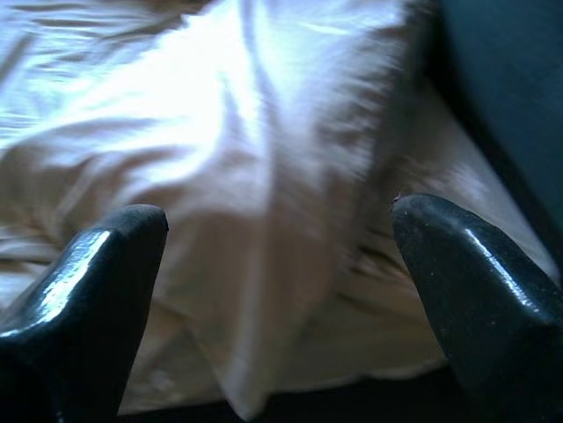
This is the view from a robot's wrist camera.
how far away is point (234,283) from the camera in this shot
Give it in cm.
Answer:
28.4 centimetres.
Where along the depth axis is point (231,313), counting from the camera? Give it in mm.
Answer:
294 millimetres.
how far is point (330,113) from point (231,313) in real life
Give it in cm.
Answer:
20.8 centimetres.
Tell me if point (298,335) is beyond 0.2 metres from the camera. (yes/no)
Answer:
Yes.
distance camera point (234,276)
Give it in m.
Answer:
0.282 metres.
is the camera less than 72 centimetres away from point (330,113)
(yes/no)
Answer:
Yes.
